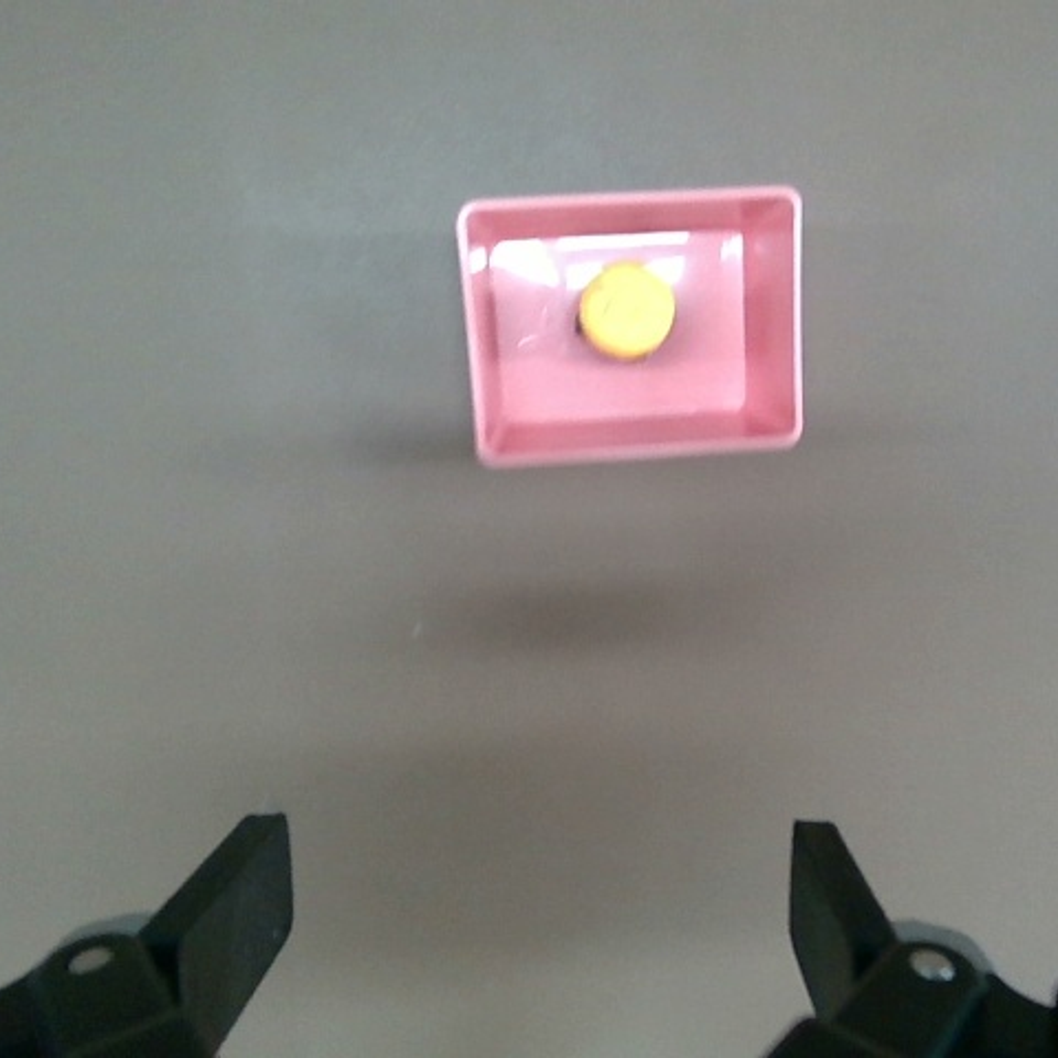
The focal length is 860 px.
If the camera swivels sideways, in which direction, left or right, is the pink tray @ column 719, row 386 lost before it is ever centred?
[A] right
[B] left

[B]

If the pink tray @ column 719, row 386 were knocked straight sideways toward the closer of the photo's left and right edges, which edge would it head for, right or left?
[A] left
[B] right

[B]

